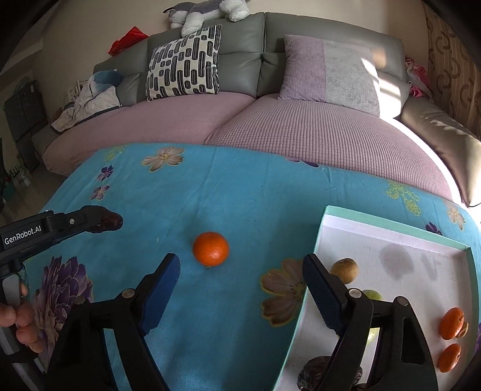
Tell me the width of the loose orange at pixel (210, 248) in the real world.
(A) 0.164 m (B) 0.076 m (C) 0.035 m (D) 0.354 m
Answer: C
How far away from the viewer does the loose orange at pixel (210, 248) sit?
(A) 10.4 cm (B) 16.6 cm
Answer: B
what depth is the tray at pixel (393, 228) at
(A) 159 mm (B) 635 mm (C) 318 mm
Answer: A
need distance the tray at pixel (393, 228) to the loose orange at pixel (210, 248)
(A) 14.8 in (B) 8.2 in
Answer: B
